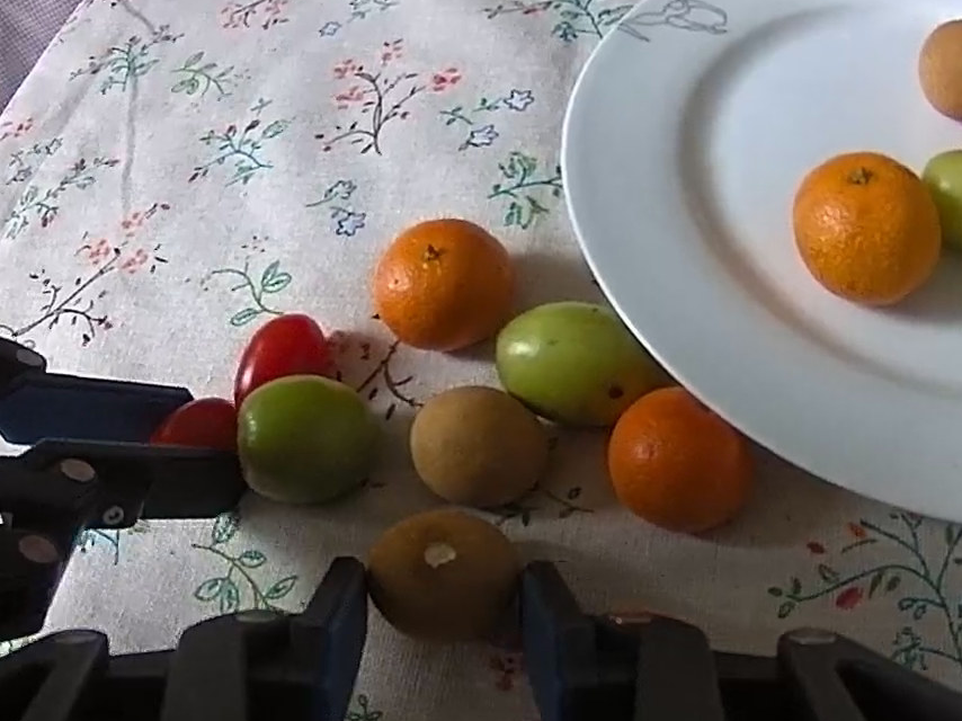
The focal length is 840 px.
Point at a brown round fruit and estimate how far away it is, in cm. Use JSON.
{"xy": [444, 572], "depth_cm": 13.8}
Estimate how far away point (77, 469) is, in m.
0.161
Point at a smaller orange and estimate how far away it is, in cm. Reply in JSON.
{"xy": [676, 456], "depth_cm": 15.4}
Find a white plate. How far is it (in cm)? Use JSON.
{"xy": [745, 347], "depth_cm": 16.8}
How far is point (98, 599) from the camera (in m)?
0.201
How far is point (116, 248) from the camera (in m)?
0.274
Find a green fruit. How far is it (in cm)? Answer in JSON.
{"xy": [571, 364], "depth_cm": 17.3}
